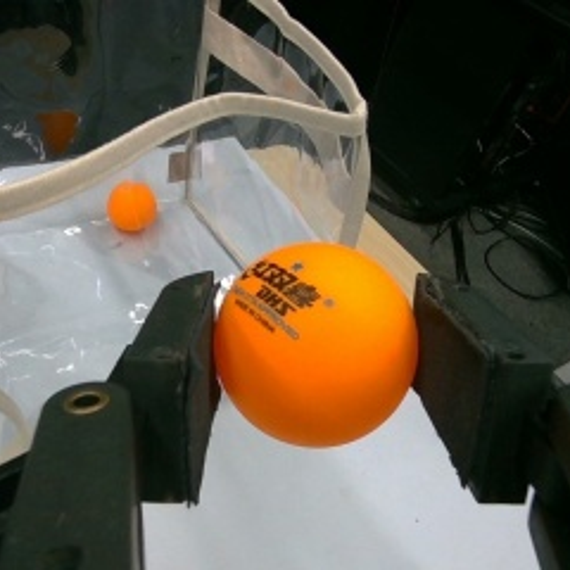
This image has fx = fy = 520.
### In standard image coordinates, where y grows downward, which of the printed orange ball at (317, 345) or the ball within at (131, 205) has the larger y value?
the printed orange ball

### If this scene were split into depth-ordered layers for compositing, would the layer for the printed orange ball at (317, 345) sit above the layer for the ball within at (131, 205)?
yes

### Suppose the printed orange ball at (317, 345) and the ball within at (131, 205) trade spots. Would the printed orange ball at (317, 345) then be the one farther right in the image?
no

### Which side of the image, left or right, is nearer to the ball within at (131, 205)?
left

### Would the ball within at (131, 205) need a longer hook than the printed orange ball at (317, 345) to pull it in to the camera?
yes

